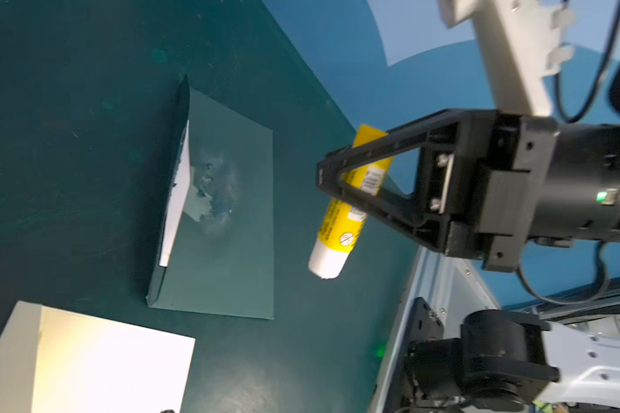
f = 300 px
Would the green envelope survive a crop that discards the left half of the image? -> No
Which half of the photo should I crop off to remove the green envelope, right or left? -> Left
